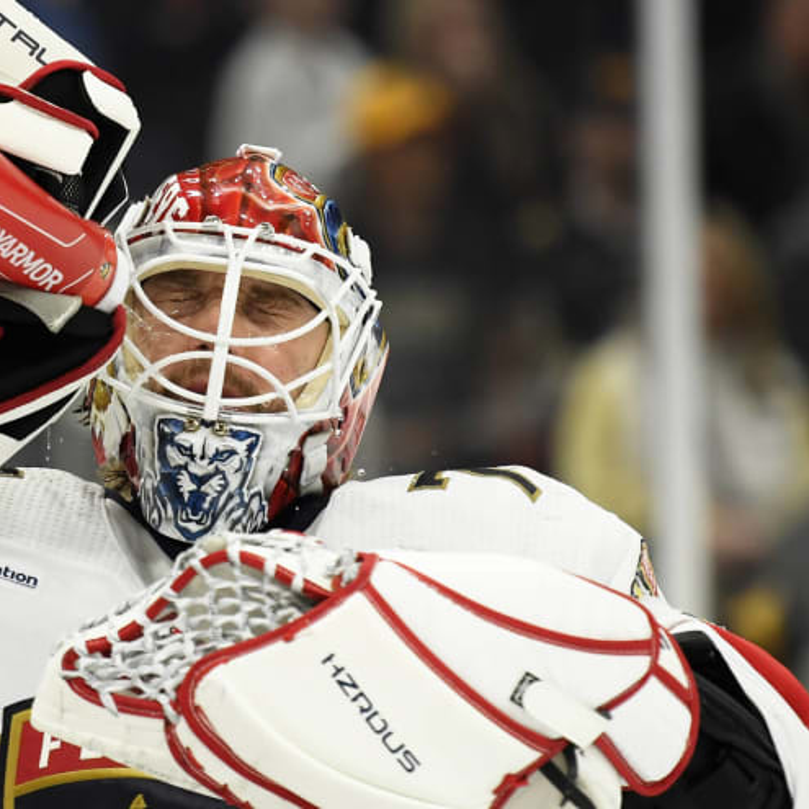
[INFO] the goalie mask near [237, 348] distance from lens: 2.23 meters
[INFO] the spot at pixel [105, 657] depth: 1.91 meters
[INFO] the spot at pixel [499, 530] distance to camera: 2.22 meters
[INFO] d(the spot at pixel [277, 211], the white mask cage near [221, 344]): 0.15 meters
[INFO] depth reading for the white mask cage near [221, 344]: 2.20 meters
